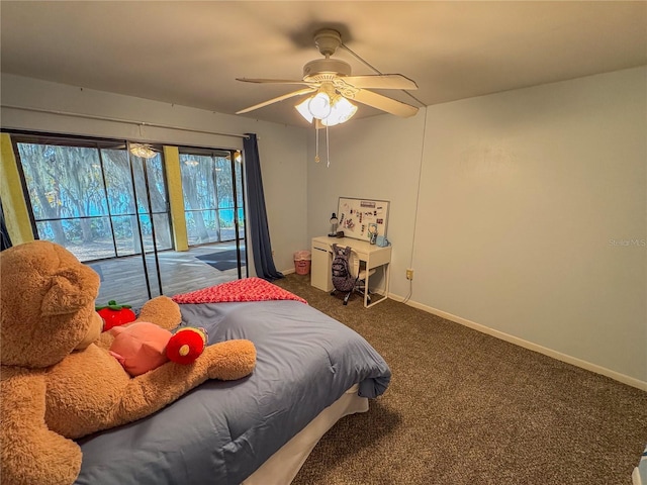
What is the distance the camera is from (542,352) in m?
2.37

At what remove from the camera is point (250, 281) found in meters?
2.20

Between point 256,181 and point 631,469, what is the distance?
3826mm

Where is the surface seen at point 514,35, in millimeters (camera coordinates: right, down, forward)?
(1000, -1085, 1412)

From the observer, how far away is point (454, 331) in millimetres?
2686

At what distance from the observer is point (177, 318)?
1.65m

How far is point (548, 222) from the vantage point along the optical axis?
2213 millimetres

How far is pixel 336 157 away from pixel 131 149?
7.75 ft

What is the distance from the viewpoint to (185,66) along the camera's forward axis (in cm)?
186

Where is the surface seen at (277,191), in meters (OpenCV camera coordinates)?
(-0.67, -0.75, 3.93)

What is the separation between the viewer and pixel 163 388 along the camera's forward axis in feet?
3.33

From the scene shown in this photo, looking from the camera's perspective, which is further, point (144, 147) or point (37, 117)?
point (144, 147)

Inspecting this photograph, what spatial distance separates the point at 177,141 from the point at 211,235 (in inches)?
92.7

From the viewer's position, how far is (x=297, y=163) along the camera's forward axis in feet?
13.4

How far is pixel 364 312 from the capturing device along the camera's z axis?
3.04m

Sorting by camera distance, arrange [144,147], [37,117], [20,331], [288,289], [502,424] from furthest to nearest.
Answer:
[288,289] > [144,147] > [37,117] > [502,424] > [20,331]

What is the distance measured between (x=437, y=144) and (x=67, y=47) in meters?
2.95

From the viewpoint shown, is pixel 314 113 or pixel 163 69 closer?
pixel 314 113

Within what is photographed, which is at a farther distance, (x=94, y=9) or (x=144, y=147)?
(x=144, y=147)

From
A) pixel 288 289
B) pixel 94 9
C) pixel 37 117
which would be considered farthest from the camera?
pixel 288 289

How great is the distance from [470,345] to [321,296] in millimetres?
1687

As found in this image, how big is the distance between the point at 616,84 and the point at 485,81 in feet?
2.65

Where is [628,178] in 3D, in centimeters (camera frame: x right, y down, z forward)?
(212, -45, 187)
